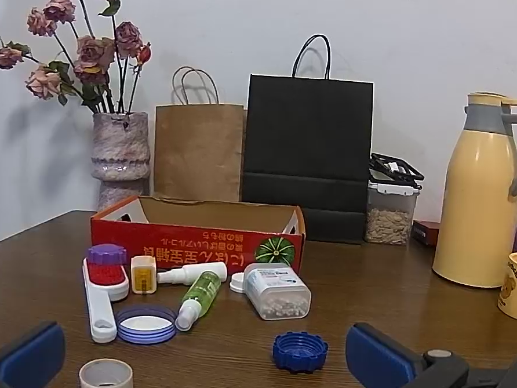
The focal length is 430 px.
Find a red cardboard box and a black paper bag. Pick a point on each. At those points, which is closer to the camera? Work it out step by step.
Red cardboard box: pixel (178, 233), depth: about 62.8 cm
Black paper bag: pixel (307, 130), depth: about 81.1 cm
Compare the depths: 62.8 < 81.1
Answer: red cardboard box
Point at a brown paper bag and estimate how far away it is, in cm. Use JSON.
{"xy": [197, 138], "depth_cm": 90.5}
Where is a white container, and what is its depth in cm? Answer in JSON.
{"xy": [275, 290], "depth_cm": 48.4}
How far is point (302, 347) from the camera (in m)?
0.393
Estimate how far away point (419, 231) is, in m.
0.839
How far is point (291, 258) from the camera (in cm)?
61.1
